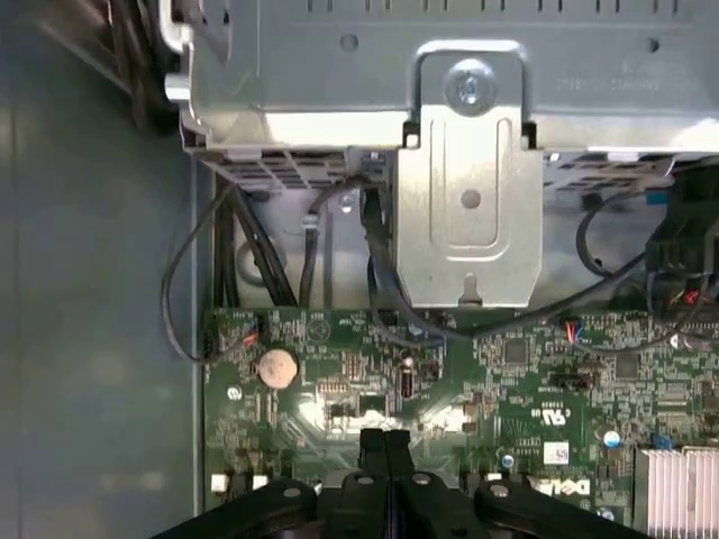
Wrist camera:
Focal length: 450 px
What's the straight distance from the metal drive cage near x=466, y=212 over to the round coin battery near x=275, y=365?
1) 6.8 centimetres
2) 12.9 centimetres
2)
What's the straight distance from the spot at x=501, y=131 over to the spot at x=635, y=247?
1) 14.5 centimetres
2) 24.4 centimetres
1)
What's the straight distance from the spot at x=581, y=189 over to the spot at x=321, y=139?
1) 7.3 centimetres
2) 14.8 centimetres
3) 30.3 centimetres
2)
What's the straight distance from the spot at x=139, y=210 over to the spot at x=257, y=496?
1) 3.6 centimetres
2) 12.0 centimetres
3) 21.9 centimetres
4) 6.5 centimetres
2)
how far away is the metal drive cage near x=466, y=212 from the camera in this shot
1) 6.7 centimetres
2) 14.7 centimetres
2)
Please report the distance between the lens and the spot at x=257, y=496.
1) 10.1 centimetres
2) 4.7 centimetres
1)
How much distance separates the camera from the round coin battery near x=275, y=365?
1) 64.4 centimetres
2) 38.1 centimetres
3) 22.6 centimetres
3)
